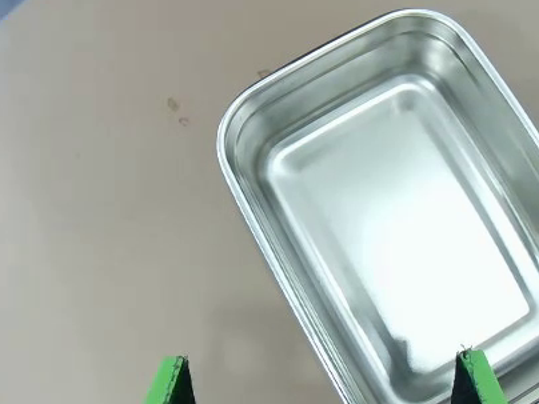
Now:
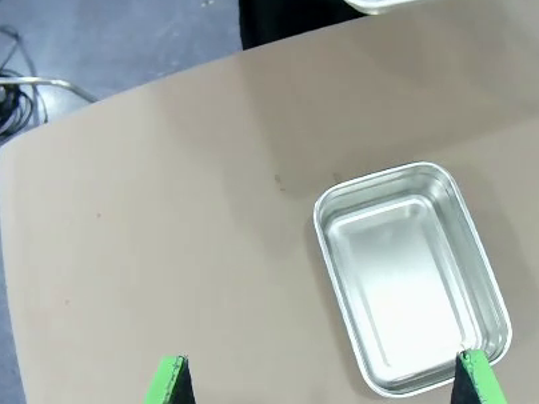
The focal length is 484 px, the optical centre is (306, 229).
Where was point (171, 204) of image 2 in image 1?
[34, 188]
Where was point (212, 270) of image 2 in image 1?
[104, 275]
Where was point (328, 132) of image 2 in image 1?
[239, 10]
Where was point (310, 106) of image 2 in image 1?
out of view
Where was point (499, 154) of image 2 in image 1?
out of view
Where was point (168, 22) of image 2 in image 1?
out of view
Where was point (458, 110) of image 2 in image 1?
out of view
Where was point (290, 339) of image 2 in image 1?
[241, 365]
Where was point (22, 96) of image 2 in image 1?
out of view
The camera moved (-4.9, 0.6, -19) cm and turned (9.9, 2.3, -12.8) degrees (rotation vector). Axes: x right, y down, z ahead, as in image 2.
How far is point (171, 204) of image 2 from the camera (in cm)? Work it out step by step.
In image 1: (34, 188)
Lens distortion: too large to triangulate
Depth by eye ≈ 47.0 cm
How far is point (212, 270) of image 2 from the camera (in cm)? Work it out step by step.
In image 1: (104, 275)
Lens distortion: too large to triangulate
Depth by eye ≈ 44.6 cm
